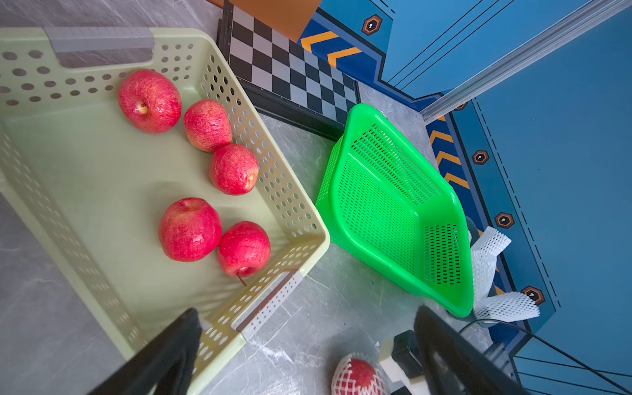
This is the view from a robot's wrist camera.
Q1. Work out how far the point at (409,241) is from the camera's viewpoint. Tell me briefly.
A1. The point at (409,241) appears at a camera distance of 0.521 m.

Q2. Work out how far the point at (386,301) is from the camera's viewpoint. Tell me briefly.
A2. The point at (386,301) appears at a camera distance of 0.424 m.

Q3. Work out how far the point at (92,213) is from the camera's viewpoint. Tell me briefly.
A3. The point at (92,213) appears at a camera distance of 0.223 m.

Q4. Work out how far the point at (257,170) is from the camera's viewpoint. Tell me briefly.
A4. The point at (257,170) appears at a camera distance of 0.287 m.

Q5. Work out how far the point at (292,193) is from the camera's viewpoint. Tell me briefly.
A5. The point at (292,193) appears at a camera distance of 0.292 m.

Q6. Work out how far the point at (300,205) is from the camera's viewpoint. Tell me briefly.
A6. The point at (300,205) appears at a camera distance of 0.293 m.

